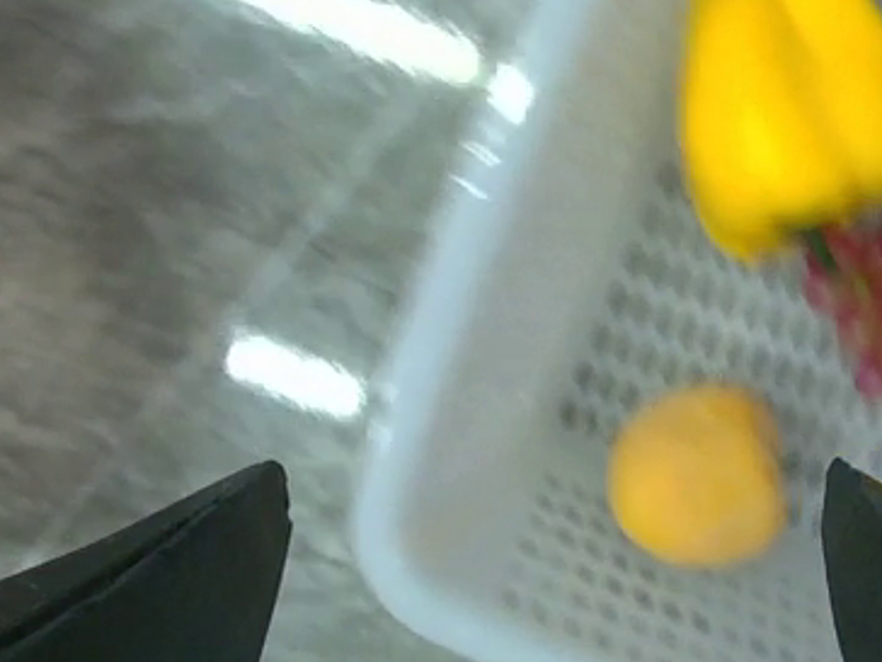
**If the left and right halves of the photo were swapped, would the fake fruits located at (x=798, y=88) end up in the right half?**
no

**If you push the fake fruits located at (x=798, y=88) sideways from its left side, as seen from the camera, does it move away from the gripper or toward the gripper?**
away from the gripper

